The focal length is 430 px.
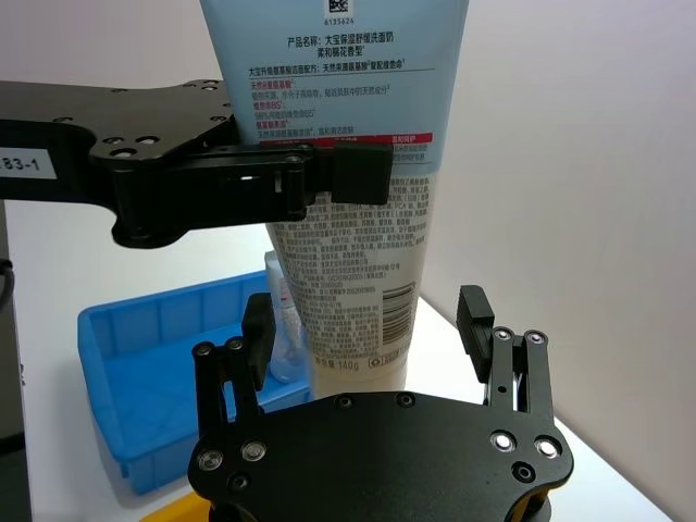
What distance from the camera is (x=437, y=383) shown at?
0.512 meters

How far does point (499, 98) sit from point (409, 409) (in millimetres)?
445

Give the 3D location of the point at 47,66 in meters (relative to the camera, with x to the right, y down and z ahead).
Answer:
(-0.510, -0.325, 0.714)

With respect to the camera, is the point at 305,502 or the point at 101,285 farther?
the point at 101,285

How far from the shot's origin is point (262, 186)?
0.108m

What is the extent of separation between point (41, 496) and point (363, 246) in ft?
1.236

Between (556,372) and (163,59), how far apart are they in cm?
80.1

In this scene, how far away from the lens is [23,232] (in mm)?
630

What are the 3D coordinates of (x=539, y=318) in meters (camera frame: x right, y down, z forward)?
(0.222, 0.068, 0.497)

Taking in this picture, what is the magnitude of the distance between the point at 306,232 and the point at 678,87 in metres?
0.360

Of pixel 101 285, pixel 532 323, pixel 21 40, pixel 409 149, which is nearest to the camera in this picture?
pixel 409 149

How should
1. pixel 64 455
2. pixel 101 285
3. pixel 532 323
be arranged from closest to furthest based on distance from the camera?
pixel 64 455 → pixel 532 323 → pixel 101 285

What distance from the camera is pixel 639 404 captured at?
42.1 cm

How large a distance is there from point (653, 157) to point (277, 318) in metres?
0.363

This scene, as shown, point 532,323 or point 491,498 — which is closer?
point 491,498

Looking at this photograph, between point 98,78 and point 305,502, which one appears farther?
point 98,78

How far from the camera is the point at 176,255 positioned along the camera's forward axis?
640mm

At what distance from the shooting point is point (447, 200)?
575 millimetres

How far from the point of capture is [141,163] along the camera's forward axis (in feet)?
0.322

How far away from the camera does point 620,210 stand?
39.4cm

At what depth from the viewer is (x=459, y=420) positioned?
0.113 metres

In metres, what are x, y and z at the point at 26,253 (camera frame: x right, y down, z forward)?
(-0.451, -0.008, 0.590)

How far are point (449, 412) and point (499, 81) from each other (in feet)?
1.463
